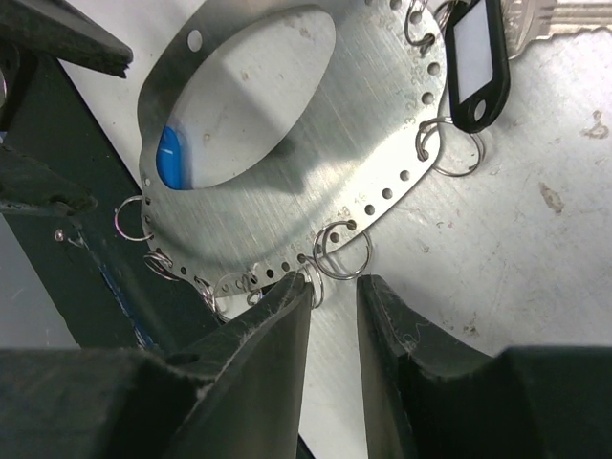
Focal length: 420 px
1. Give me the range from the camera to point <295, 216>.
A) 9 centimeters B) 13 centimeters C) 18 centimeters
C) 18 centimeters
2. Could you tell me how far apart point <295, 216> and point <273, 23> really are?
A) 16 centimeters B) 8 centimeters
B) 8 centimeters
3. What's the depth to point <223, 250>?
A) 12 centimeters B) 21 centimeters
B) 21 centimeters
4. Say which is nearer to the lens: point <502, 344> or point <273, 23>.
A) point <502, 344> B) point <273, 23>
A) point <502, 344>
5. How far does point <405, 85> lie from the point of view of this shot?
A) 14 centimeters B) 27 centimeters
A) 14 centimeters
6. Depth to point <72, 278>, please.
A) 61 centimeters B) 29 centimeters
B) 29 centimeters
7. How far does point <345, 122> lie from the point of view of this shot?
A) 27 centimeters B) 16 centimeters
B) 16 centimeters
